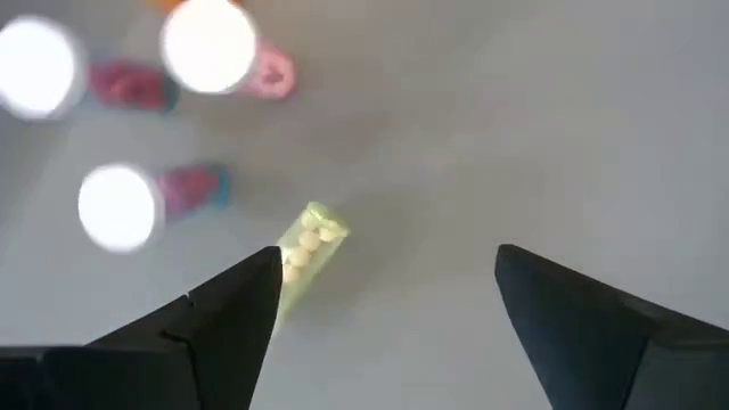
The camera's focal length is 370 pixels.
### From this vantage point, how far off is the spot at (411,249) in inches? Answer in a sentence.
The camera is separated from the spot at (411,249) by 7.3 inches.

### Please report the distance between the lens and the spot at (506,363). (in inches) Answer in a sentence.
The estimated depth of the spot at (506,363) from the camera is 7.7 inches.

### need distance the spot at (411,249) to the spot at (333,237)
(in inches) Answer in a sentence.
Going straight from the spot at (411,249) to the spot at (333,237) covers 1.6 inches.

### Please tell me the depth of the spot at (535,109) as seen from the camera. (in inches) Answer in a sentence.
The spot at (535,109) is at a depth of 6.4 inches.

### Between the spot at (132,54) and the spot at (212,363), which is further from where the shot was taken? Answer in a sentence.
Between the spot at (212,363) and the spot at (132,54), the greater distance from the camera belongs to the spot at (132,54).

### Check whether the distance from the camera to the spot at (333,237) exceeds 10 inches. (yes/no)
no

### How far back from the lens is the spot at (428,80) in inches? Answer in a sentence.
In camera coordinates, the spot at (428,80) has a depth of 6.5 inches.

